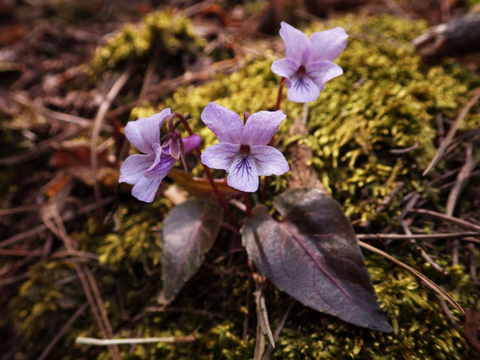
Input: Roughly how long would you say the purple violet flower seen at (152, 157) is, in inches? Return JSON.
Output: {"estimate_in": 0.7}
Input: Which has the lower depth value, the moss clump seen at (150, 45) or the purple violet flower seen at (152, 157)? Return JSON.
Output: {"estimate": "purple violet flower"}
